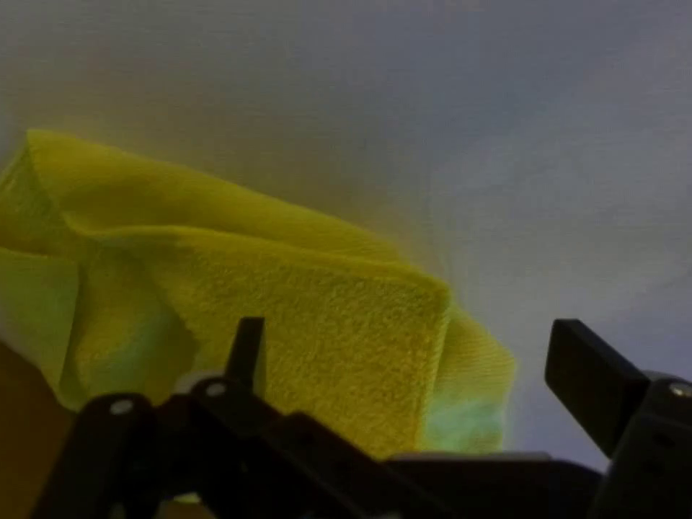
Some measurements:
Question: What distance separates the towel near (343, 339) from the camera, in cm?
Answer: 21.1 centimeters

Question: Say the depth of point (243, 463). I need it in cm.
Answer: 9.6 centimeters

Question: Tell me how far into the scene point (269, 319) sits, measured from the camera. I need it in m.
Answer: 0.212 meters

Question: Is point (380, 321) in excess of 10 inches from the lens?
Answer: no

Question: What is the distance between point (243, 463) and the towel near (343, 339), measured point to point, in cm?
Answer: 11.7 centimeters

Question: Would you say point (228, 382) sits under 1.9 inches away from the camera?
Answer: no

